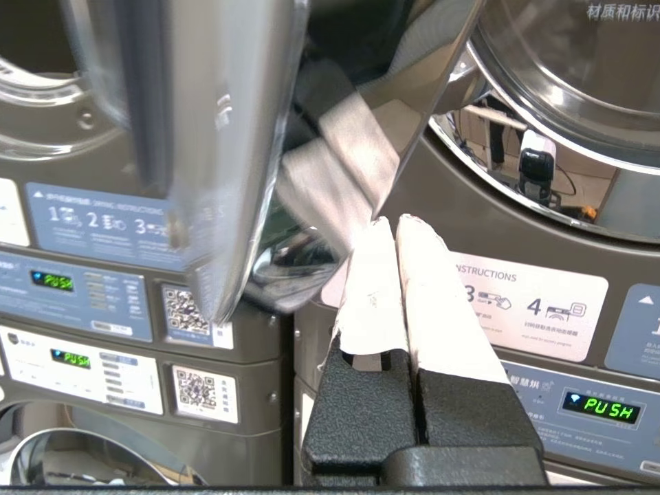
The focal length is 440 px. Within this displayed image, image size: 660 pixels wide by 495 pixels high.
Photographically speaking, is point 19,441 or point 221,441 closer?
point 221,441

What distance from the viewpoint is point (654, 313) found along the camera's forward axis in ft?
1.248

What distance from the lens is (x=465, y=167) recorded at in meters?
0.396

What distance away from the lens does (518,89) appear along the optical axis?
1.167 feet

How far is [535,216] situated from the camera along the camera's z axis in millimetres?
388

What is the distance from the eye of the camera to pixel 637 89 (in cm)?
33.1

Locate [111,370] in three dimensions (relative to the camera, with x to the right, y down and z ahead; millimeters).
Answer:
(-323, 183, 679)

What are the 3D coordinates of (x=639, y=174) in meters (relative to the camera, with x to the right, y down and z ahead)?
(0.250, -0.059, 0.343)

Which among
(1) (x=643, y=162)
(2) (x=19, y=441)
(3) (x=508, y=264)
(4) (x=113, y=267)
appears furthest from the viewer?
(2) (x=19, y=441)

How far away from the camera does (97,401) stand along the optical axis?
0.714 meters

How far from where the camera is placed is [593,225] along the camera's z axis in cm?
37.2

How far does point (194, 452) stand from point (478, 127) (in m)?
0.636

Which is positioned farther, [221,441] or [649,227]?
[221,441]

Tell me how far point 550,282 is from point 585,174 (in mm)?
104

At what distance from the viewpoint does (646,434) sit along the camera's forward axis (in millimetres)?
423

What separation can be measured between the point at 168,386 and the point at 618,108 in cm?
64.9

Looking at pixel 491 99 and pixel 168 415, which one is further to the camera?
pixel 168 415

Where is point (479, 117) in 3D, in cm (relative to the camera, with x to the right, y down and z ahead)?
(12.8, -11.1, 37.2)

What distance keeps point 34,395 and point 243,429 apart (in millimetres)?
365

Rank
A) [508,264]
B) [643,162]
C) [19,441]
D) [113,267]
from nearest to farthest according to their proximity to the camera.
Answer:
[643,162] < [508,264] < [113,267] < [19,441]

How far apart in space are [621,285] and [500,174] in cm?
14.8

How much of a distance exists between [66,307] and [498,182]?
60.4 cm

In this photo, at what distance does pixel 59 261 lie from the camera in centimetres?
62.4
